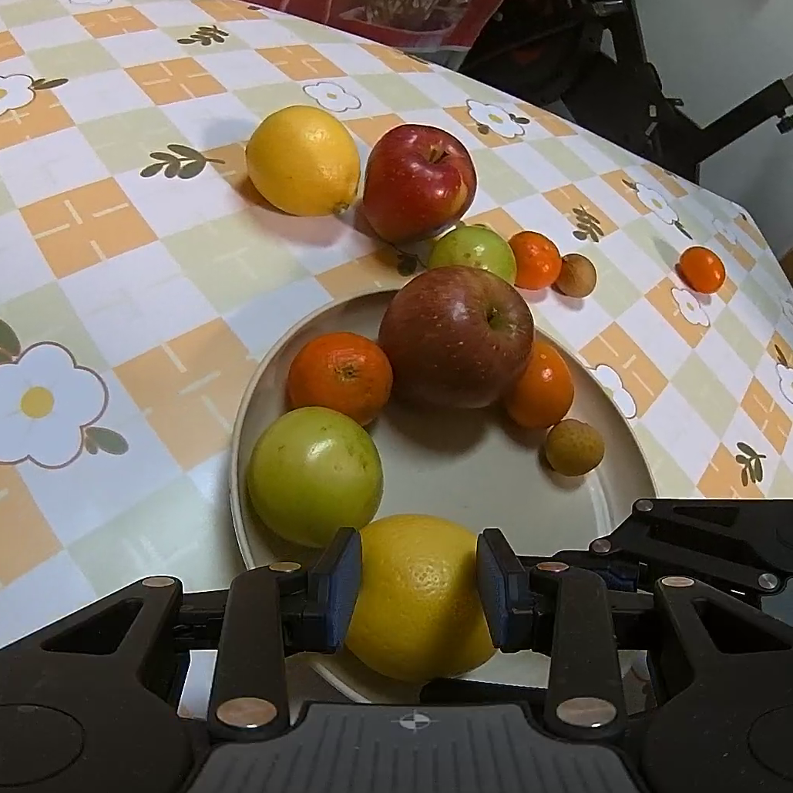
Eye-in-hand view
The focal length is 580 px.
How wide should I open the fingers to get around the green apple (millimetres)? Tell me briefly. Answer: Around 46 mm across.
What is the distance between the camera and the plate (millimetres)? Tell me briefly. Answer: Around 278 mm.
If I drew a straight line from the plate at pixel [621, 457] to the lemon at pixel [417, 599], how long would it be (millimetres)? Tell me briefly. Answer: I'd say 165 mm.
